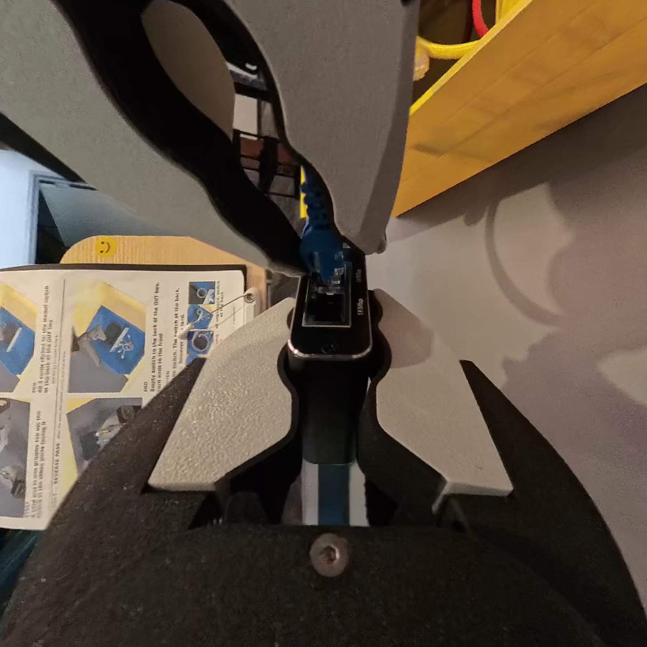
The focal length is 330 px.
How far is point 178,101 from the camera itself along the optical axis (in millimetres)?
66

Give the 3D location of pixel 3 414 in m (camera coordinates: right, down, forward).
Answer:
(-0.361, 0.103, 0.387)

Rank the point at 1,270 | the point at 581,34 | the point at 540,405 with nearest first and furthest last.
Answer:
the point at 581,34 → the point at 540,405 → the point at 1,270

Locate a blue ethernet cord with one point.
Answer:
[322, 259]

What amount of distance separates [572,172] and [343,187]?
19.5cm

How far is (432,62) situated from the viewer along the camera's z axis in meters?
0.217

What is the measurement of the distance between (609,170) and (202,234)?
0.211 m

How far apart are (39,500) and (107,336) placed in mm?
190

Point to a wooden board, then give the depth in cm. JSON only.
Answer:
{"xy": [150, 251], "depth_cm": 39.3}

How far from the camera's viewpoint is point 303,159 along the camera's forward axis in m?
0.064

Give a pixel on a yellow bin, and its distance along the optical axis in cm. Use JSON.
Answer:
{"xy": [579, 57], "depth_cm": 13.5}

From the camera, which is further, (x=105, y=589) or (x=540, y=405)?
(x=540, y=405)

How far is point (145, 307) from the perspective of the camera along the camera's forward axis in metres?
0.386

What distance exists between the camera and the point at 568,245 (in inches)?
7.45

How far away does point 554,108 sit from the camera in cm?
17.0

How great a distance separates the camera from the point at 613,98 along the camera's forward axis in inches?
6.47

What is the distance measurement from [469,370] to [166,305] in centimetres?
37.1

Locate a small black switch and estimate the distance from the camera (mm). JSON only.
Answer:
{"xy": [329, 349], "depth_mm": 84}

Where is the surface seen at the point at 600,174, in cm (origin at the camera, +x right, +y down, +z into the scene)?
(15.1, -8.2, 17.4)

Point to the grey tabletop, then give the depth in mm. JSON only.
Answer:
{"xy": [537, 355], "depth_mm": 205}

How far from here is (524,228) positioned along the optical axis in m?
0.215

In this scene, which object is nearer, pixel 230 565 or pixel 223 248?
pixel 230 565
